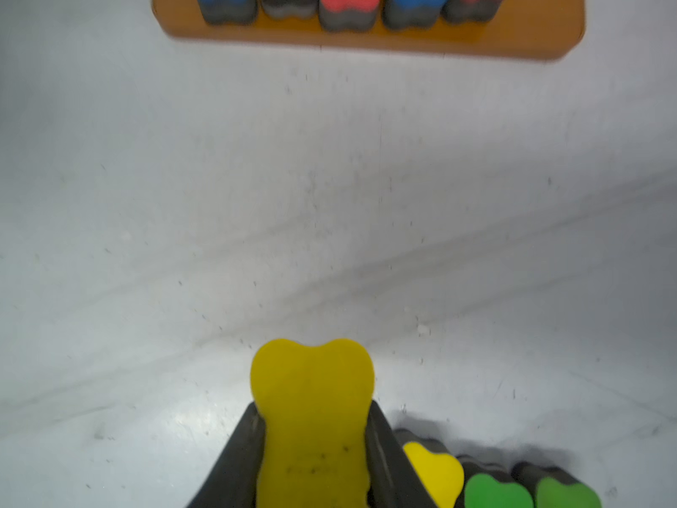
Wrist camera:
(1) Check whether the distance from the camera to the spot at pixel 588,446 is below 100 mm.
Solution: No
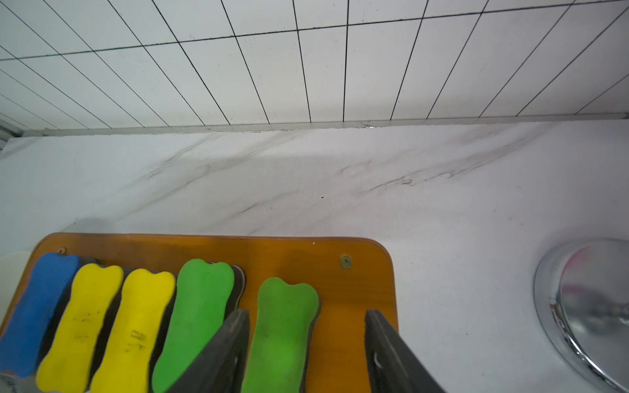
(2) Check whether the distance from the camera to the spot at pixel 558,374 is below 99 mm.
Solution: No
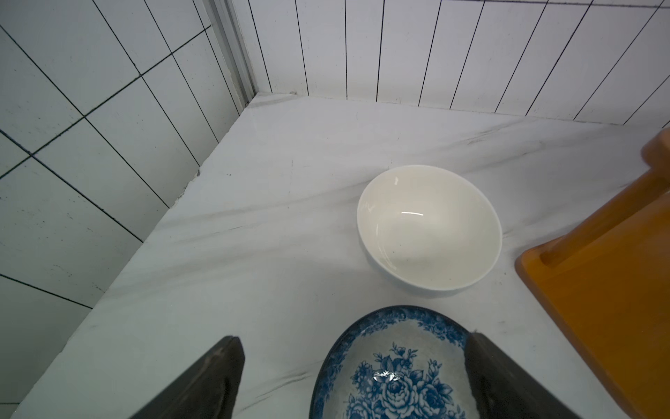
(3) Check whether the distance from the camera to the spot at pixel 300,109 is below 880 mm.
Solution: Yes
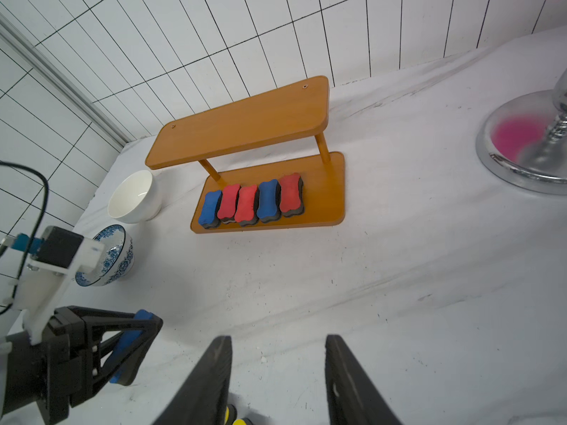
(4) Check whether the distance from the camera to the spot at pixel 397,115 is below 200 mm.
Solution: No
